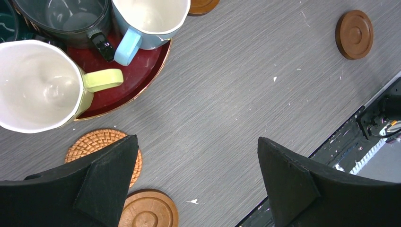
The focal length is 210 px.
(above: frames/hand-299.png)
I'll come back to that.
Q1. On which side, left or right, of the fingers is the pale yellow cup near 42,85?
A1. left

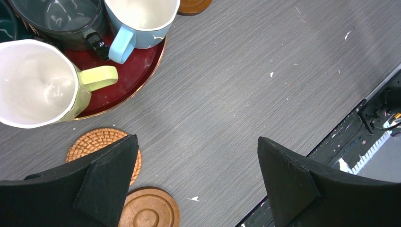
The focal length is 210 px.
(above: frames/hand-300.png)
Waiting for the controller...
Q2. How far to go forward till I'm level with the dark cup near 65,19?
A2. 21.0 centimeters

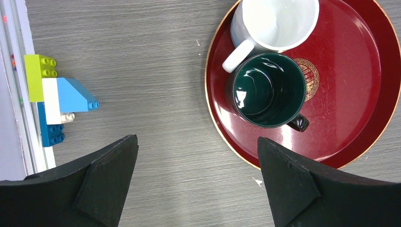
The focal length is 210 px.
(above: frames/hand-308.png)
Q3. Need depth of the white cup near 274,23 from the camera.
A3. 30.4 centimeters

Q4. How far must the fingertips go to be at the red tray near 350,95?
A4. 31.3 centimeters

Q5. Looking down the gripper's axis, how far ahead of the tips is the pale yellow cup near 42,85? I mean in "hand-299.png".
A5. 11.5 centimeters

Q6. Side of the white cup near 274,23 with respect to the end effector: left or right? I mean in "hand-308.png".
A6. right

